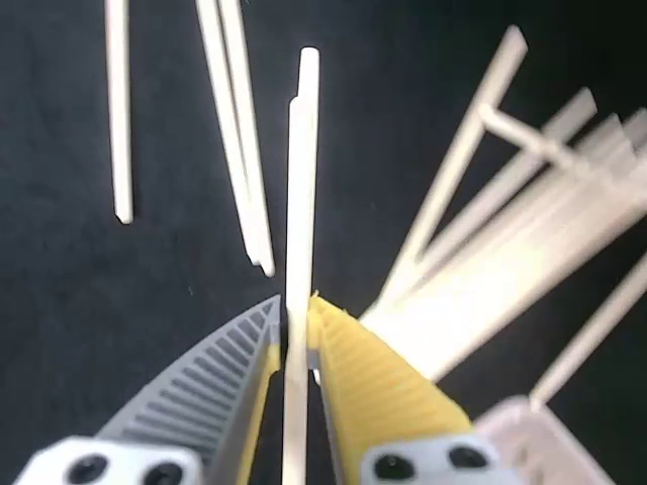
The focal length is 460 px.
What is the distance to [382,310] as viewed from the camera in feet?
0.774

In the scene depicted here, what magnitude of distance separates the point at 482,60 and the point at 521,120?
34 mm

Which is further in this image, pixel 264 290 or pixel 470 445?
pixel 264 290

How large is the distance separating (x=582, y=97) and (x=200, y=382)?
0.698 feet

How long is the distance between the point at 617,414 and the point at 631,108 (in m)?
0.166

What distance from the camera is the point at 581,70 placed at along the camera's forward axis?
8.34 inches

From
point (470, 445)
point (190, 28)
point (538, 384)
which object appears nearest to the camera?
point (470, 445)

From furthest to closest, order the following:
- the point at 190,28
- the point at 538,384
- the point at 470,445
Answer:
the point at 538,384 > the point at 190,28 > the point at 470,445

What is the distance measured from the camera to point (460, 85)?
212 mm

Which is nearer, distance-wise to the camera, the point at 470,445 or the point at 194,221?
the point at 470,445

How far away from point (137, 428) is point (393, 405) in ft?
0.158

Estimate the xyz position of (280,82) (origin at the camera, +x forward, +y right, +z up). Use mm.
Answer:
(210, -15, 70)

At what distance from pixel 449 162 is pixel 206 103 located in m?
0.117

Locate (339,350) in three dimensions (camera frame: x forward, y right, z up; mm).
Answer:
(113, 7, -28)

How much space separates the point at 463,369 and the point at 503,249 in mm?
69

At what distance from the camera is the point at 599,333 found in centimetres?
24.4

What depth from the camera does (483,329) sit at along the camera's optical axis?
0.793 feet

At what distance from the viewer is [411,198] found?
0.739ft

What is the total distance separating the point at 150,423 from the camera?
84 millimetres

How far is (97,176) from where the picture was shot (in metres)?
0.219

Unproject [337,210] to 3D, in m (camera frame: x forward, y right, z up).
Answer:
(0.226, 0.012, 0.013)

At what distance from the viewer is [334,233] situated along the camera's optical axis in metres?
0.228
